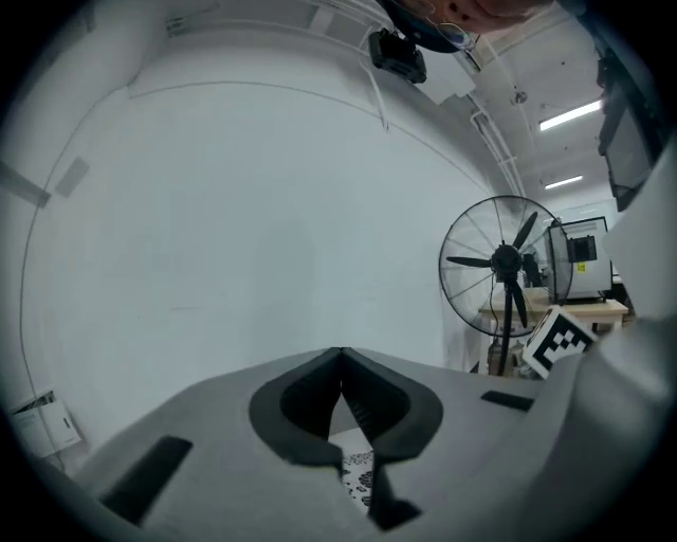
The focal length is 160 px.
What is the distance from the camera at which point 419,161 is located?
989 millimetres

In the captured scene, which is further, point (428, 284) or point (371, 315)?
point (428, 284)

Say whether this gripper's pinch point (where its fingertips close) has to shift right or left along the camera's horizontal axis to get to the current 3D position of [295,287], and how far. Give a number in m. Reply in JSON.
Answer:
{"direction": "left", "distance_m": 0.159}

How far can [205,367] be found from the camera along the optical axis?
37.4 centimetres

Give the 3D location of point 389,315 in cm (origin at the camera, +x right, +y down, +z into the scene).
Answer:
(23.0, 21.2, 70.0)

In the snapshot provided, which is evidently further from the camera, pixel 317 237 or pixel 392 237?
pixel 392 237

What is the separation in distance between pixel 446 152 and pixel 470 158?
0.986 m

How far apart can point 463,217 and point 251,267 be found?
1179mm

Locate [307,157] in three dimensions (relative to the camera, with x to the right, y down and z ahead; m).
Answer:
(-0.140, -0.490, 0.604)

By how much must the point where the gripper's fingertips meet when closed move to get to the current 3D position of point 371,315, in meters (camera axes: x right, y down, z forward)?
(0.129, 0.143, 0.547)

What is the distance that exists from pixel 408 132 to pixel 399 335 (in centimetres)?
148.4

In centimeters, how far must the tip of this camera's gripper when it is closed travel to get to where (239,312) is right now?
47.7

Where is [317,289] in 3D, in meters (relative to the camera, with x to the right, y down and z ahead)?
(-0.079, 0.071, 0.570)

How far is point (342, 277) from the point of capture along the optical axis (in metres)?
0.618

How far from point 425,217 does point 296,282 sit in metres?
0.869

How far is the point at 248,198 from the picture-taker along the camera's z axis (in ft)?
1.615

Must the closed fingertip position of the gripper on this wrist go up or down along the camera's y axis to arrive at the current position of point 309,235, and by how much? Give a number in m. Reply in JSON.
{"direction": "up", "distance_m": 0.181}

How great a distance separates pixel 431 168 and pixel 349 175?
0.856 meters

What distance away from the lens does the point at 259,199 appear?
1.672 ft

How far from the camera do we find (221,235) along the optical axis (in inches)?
17.59

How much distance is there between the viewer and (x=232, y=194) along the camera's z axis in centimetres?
46.8

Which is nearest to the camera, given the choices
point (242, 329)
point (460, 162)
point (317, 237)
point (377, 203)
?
point (242, 329)

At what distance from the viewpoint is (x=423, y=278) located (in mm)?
833

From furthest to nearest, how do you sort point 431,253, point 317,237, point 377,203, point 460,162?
point 460,162 → point 431,253 → point 377,203 → point 317,237

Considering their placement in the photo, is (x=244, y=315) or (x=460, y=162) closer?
(x=244, y=315)

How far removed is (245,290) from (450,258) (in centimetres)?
110.2

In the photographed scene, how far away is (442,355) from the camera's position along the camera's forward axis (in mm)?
864
